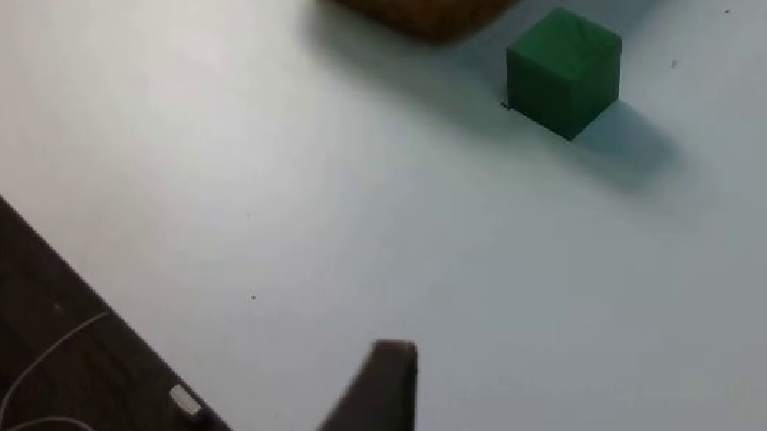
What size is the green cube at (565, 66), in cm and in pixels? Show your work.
Actual size ≈ 6.7 cm
Edges: (536, 119), (591, 22)
Apparent size = √((591 - 536)² + (119 - 22)²) = 112 px
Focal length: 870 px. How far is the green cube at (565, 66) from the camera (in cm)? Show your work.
Distance from the camera = focal length · actual size / apparent size = 870 · 6.7 / 112 = 52.0 cm
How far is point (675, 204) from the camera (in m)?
0.49
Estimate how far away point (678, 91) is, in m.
0.55
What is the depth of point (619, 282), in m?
0.46
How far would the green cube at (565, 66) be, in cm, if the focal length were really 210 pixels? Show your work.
Distance from the camera = focal length · actual size / apparent size = 210 · 6.7 / 112 = 12.6 cm
